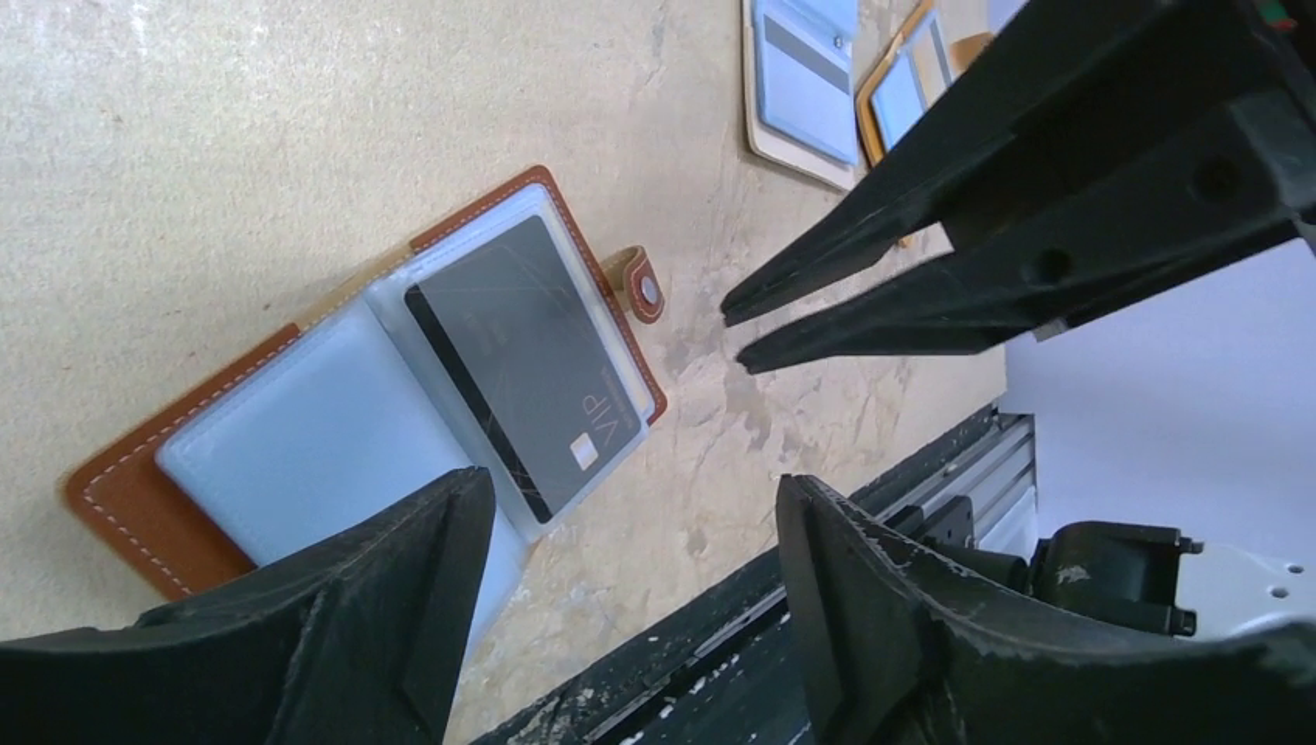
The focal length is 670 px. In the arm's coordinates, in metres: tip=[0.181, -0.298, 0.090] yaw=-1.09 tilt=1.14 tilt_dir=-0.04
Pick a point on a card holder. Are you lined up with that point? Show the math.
Card holder: at (124, 497)
Where the gripper would land if lowered vertically: (446, 469)
Gap right in the image ≈ -0.081 m
Gap up in the image ≈ 0.000 m
Image right, in the arm's axes = (cos(yaw), sin(yaw)) = (cos(-1.09), sin(-1.09)) = (0.462, -0.887)
Image up, in the arm's axes = (-sin(yaw), cos(yaw)) = (0.887, 0.462)
Move = gap right × image right + gap up × image up = -0.081 × (0.462, -0.887) + 0.000 × (0.887, 0.462) = (-0.037, 0.072) m
Goal = tip + move = (0.181, -0.298) + (-0.037, 0.072) = (0.144, -0.226) m
Distance to move = √((-0.037)² + 0.072²) = 0.081 m
Lined up (within 0.02 m)? 0.081 ≥ 0.02, so no
